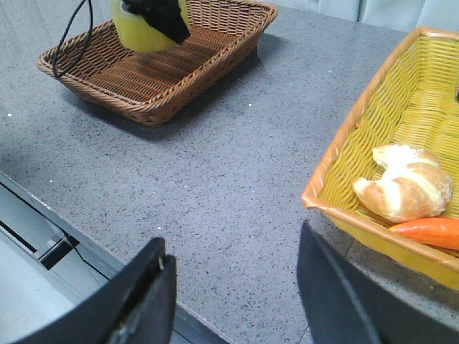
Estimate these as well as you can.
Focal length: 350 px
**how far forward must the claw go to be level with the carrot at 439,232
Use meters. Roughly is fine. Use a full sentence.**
The approach-axis offset between the TCP and the carrot at 439,232 is 0.17 meters.

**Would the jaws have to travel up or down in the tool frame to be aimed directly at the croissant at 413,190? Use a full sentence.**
In the gripper's frame, the vertical direction toward the croissant at 413,190 is down.

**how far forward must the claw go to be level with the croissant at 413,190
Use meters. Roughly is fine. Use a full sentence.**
The approach-axis offset between the TCP and the croissant at 413,190 is 0.20 meters.

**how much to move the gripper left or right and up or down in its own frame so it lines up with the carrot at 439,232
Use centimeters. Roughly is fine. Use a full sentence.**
In gripper coordinates, pointing the fingers straight at the carrot at 439,232 calls for a shift of 18 centimeters to the right and 10 centimeters down.

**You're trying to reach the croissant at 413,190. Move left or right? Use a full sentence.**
Compared with the jaws, the croissant at 413,190 is off to the right.

